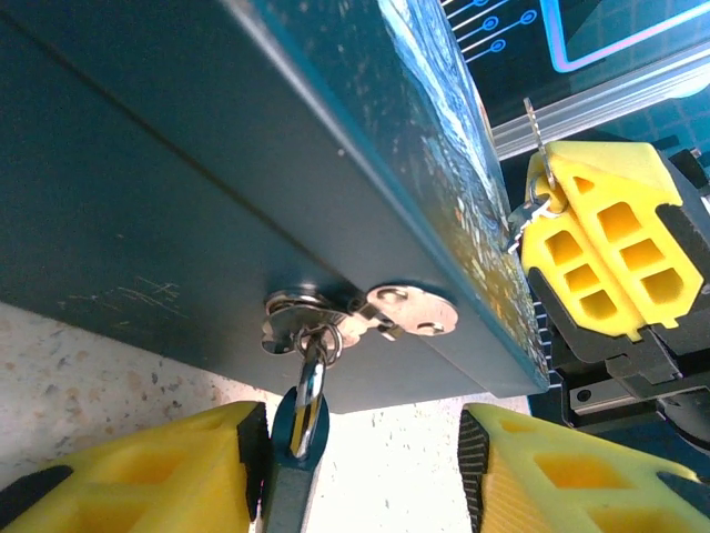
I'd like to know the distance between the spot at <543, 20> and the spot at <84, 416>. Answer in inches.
Measured point to point, the spot at <543, 20> and the spot at <84, 416> are 23 in apart.
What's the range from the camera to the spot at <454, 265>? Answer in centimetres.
Along the camera's viewing axis, the spot at <454, 265> is 7 cm out.
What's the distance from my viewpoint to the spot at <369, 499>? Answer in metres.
In this image, the depth of the spot at <369, 499> is roughly 0.16 m.
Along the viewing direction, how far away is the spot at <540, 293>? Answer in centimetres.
The distance from the camera to the spot at <540, 293> is 15 cm.
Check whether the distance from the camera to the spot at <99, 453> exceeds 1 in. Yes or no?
Yes.
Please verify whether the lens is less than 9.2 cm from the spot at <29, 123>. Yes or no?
Yes.
